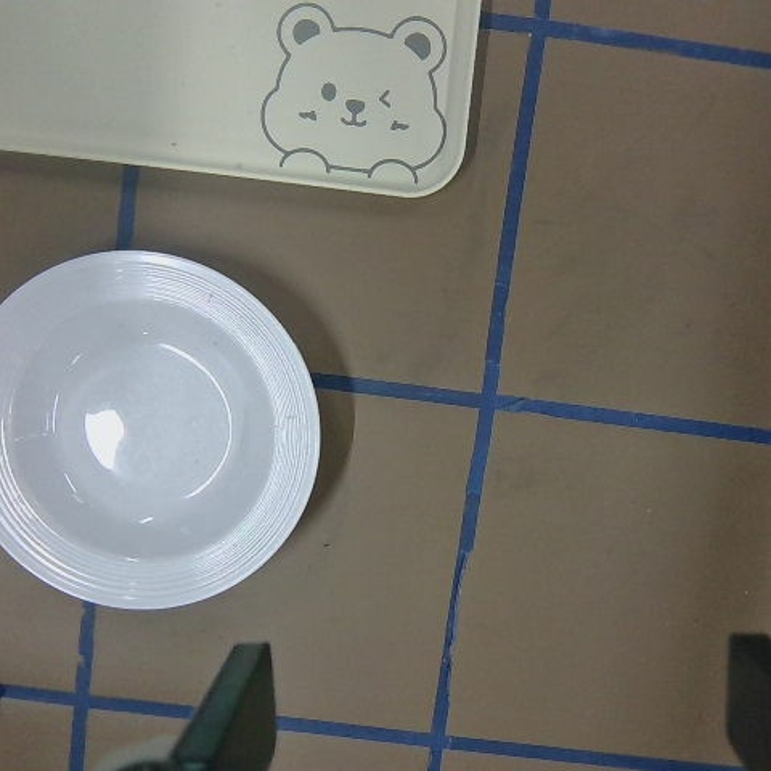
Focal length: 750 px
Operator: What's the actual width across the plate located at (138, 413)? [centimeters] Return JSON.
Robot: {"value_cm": 22.2}
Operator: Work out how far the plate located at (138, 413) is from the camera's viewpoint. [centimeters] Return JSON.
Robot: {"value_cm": 48.1}
